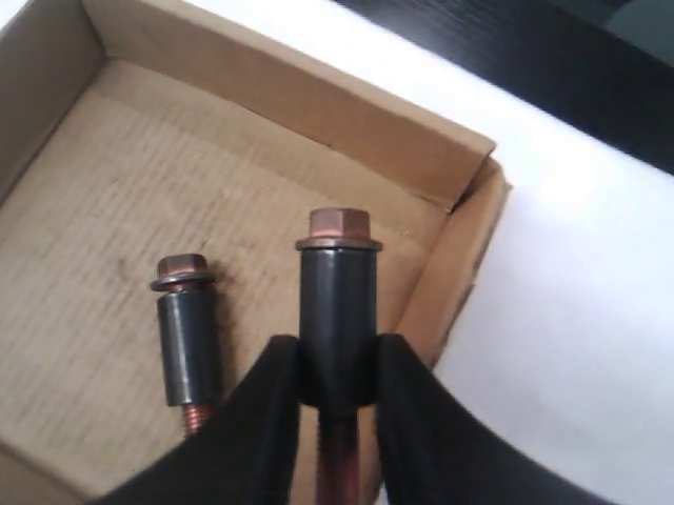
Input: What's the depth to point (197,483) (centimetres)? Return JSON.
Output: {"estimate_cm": 6.3}
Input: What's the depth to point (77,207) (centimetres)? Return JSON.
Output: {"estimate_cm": 18.8}
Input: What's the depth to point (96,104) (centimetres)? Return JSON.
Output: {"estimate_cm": 19.9}
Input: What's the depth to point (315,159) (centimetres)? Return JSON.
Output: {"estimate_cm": 19.4}
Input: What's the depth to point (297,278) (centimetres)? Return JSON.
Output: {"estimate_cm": 18.2}
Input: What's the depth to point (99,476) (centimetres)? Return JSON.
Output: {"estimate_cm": 16.3}
